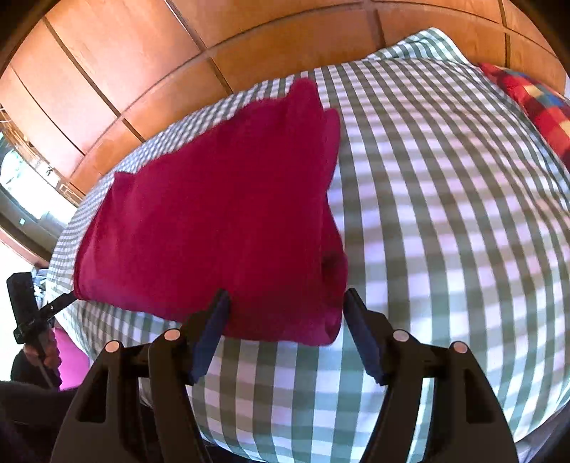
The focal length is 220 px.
Compare the depth of the spot at (417, 342) and the spot at (374, 244). Which is farther?
The spot at (374, 244)
Please compare the spot at (433, 264) and the spot at (172, 383) and say which is nearer to the camera.
The spot at (172, 383)
The spot at (215, 380) or the spot at (404, 85): which one is farther away from the camera?
The spot at (404, 85)
